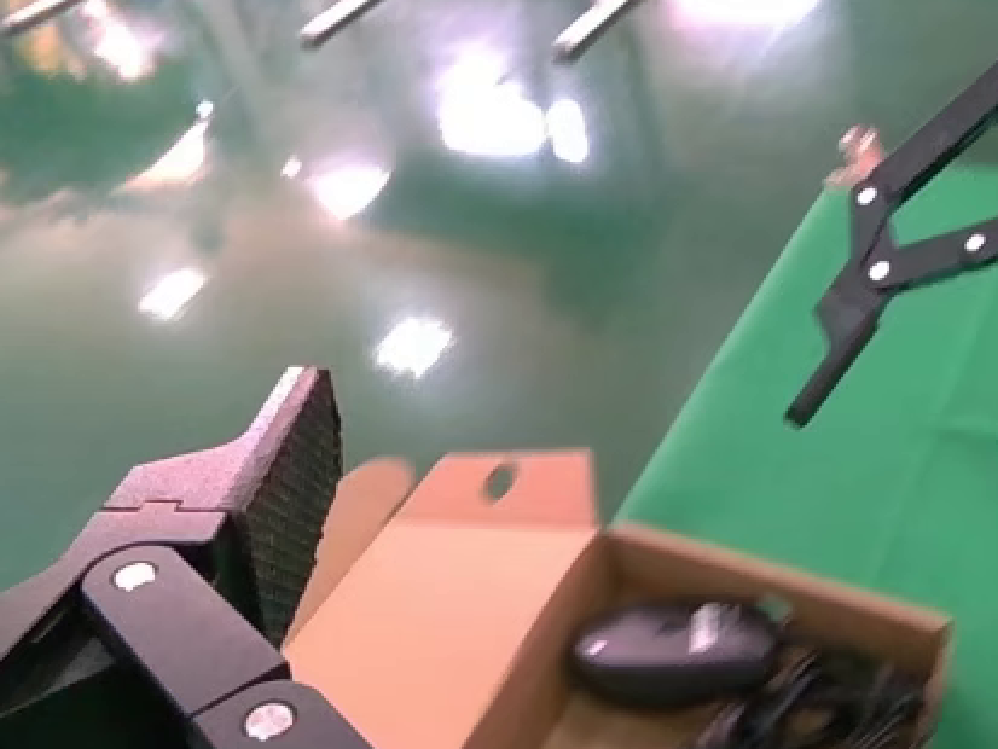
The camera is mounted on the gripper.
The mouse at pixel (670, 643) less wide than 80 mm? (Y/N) Y
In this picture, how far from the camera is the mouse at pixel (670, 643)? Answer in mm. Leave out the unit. 518
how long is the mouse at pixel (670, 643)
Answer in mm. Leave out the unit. 105
